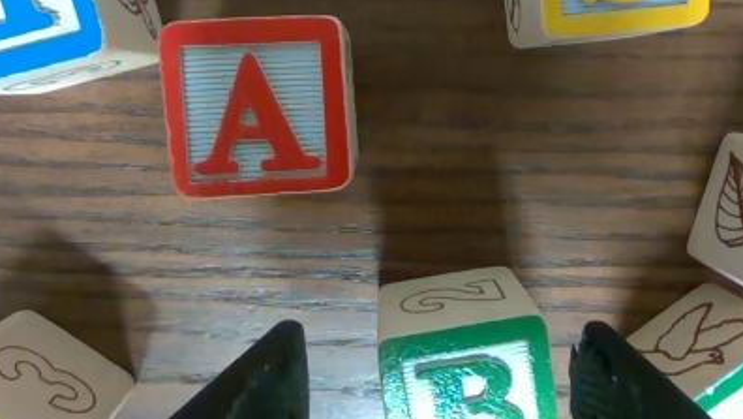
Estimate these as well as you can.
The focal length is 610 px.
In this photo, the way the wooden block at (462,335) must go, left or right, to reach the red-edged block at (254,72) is left.
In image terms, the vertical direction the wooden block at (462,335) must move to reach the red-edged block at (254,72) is up.
